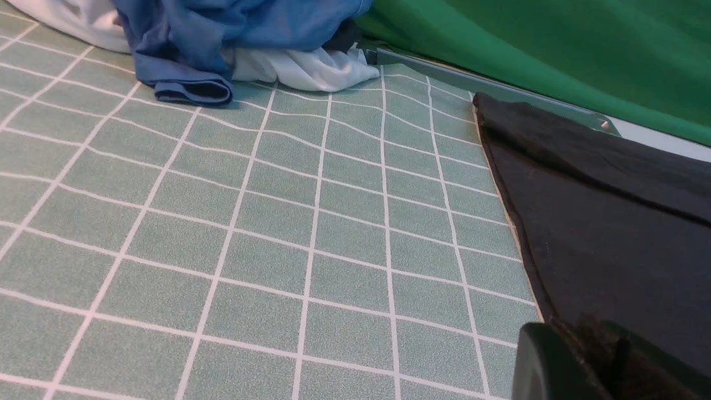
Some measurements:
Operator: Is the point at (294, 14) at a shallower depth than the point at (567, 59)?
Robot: Yep.
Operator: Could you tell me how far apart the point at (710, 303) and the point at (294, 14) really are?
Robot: 394 mm.
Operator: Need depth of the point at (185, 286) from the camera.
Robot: 300 mm.
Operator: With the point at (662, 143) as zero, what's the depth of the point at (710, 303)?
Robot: -251 mm.
